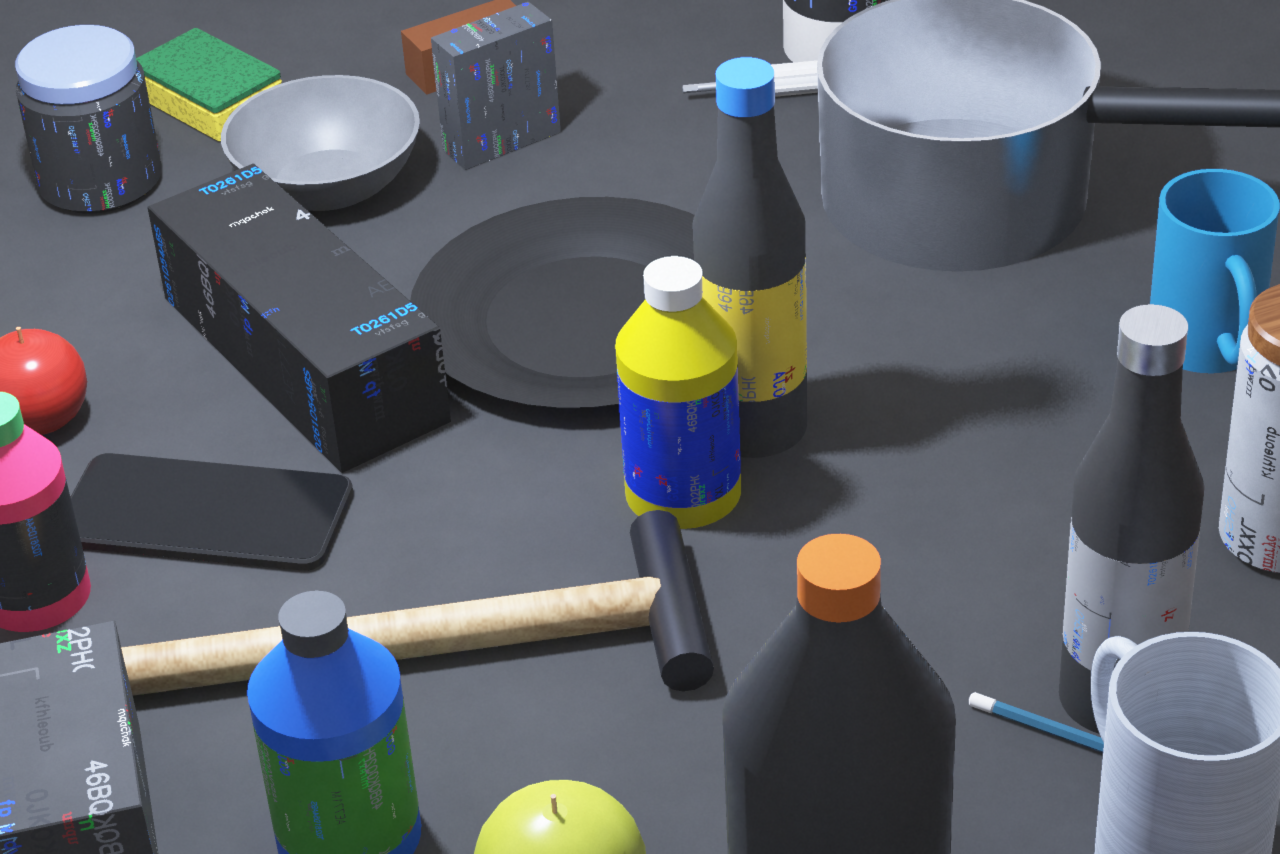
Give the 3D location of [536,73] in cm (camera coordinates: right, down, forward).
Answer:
(-6.6, -22.6, 172.9)

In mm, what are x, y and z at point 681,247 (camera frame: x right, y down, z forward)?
(25, -109, 1643)

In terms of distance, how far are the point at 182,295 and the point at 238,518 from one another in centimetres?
20.0

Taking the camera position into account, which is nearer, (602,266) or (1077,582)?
(1077,582)

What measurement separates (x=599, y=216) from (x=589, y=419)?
181 mm

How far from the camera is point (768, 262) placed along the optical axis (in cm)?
142.1

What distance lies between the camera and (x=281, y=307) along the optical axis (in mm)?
1517

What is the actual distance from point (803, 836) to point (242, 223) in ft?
2.302

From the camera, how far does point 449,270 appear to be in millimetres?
1630

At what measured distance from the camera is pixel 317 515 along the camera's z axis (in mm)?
1470

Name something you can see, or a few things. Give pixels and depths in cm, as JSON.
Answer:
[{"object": "phone", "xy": [209, 511], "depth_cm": 147.7}, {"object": "box", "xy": [301, 316], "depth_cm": 150.9}]

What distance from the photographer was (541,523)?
1.469m

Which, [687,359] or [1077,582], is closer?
[1077,582]

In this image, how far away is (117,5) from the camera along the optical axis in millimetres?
1922

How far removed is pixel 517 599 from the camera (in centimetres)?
138.6

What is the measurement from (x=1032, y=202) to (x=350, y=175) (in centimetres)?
43.7

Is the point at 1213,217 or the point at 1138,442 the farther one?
the point at 1213,217

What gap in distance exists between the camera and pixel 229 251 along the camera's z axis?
156.1 cm
